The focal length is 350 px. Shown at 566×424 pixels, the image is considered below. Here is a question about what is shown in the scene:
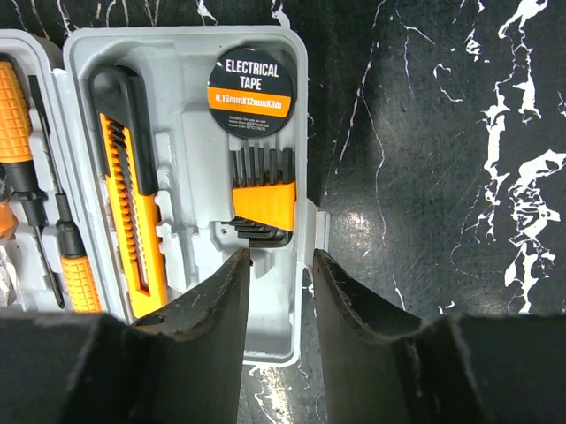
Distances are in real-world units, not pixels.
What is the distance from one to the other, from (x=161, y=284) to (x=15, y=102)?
0.130 meters

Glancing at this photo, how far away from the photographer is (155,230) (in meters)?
0.207

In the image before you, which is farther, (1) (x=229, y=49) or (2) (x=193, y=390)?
(1) (x=229, y=49)

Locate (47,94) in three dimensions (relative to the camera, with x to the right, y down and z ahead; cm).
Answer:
(-12.5, -6.4, 17.8)

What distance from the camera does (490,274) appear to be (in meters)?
0.214

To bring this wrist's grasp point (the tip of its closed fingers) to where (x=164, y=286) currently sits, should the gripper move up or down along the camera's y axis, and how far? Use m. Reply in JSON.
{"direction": "down", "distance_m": 0.026}

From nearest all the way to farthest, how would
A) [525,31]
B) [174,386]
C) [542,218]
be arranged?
[174,386], [525,31], [542,218]

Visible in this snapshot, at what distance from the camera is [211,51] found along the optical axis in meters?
0.166

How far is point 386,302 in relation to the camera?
0.292ft

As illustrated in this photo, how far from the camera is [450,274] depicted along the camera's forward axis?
8.52 inches

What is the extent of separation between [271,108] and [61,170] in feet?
0.424

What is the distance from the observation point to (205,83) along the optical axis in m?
0.181

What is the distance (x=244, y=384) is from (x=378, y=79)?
9.48 inches

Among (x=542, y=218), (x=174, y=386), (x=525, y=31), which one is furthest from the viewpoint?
(x=542, y=218)

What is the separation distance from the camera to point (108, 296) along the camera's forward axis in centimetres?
22.7

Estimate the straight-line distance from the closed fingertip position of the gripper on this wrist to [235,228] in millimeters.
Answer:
64

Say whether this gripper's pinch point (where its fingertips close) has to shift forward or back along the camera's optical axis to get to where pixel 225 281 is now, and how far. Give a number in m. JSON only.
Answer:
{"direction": "back", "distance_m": 0.044}

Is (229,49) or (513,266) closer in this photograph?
(229,49)

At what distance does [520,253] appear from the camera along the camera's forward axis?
20.6cm

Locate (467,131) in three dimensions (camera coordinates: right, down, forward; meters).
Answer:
(0.096, -0.045, 0.183)

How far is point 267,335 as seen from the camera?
0.247m

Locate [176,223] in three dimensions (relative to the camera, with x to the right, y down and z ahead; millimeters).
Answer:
(-67, 5, 209)

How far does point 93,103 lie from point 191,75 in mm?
53

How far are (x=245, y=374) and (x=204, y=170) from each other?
0.561 feet

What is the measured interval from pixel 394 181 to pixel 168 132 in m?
0.131

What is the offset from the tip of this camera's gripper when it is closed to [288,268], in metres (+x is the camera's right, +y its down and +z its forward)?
(0.003, 0.014, 0.071)

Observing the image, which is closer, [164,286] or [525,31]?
[525,31]
